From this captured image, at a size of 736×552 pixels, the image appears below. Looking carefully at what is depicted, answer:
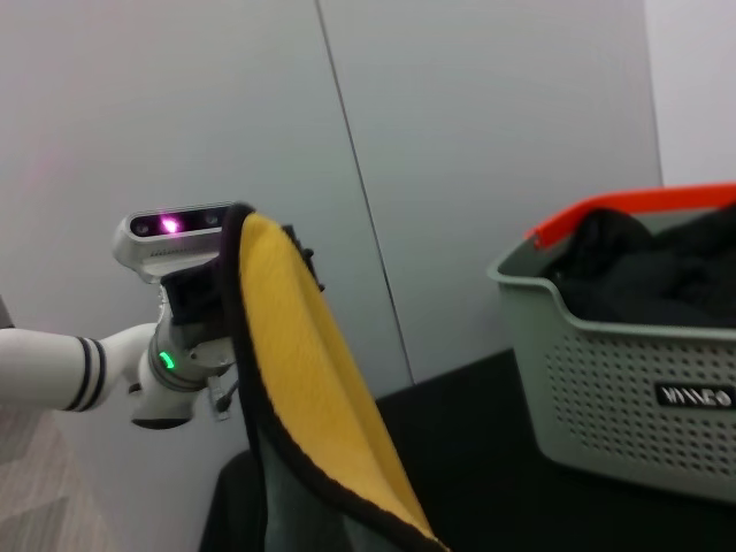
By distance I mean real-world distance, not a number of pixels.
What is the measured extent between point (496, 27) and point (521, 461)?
1.650ft

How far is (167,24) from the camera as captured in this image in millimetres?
742

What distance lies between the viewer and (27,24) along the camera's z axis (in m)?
0.71

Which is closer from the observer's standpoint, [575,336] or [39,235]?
[575,336]

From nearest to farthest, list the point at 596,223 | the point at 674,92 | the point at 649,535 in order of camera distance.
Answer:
the point at 649,535
the point at 596,223
the point at 674,92

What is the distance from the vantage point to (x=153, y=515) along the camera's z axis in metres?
0.86

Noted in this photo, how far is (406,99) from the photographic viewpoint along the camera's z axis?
829mm

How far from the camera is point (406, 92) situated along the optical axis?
2.714ft

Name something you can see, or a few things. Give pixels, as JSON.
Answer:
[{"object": "towel", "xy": [299, 357]}]

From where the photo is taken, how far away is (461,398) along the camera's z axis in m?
0.80

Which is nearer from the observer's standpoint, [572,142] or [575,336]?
[575,336]

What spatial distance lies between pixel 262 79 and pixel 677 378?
529mm

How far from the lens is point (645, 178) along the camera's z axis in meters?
0.93

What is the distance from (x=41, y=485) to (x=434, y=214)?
5.875 ft

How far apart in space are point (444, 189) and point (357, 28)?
216 millimetres

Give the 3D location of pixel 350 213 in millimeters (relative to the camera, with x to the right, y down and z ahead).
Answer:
(-31, -78, 845)

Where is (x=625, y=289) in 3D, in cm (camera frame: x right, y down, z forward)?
(20.3, 0.9, 56.9)

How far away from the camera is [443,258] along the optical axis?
2.921 feet
